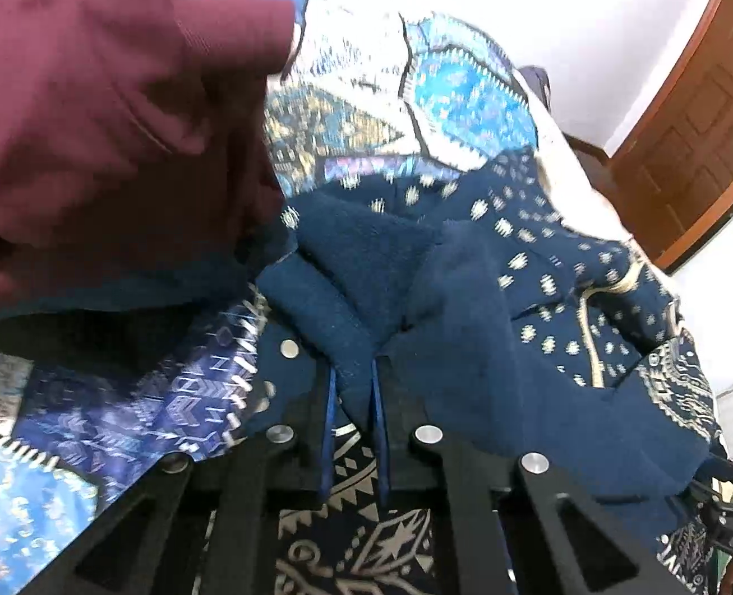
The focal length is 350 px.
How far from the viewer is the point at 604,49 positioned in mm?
1052

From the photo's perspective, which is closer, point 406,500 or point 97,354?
point 406,500

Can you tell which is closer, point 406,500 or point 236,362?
point 406,500

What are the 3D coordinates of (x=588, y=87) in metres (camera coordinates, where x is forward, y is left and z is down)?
(1.269, -1.171, -1.068)

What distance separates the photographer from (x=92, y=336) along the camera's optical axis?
15.6 centimetres

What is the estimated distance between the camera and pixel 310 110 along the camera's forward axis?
25.3 cm

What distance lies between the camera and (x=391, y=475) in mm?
67

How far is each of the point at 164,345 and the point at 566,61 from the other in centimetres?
184.3

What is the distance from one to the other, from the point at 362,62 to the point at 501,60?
0.299 meters

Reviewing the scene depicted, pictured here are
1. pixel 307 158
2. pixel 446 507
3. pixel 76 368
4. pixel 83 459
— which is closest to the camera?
pixel 446 507

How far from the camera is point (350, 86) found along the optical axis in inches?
11.15

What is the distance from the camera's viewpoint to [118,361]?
170 mm

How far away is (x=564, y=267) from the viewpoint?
0.188 metres

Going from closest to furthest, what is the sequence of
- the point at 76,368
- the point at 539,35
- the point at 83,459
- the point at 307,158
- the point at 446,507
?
the point at 446,507, the point at 83,459, the point at 76,368, the point at 307,158, the point at 539,35

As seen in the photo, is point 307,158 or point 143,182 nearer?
point 143,182

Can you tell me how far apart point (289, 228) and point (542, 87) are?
1.510 metres

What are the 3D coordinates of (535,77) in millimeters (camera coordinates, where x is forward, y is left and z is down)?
(1112, -728, -916)

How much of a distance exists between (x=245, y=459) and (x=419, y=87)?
0.421m

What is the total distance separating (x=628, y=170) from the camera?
58.50 inches

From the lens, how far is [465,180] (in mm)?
207

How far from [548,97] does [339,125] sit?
1442 millimetres

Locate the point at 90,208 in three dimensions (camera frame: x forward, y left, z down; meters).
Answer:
(0.065, 0.070, -0.022)

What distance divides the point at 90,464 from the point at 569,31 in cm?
189.5
